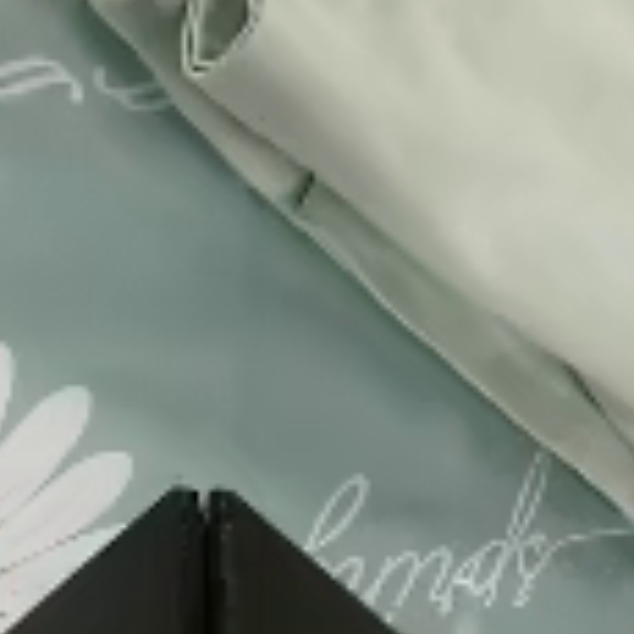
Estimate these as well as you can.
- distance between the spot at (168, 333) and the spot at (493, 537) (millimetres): 119
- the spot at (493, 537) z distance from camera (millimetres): 366
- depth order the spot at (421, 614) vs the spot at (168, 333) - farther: spot at (421, 614)
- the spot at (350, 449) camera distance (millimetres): 335
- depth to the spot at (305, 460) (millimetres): 328
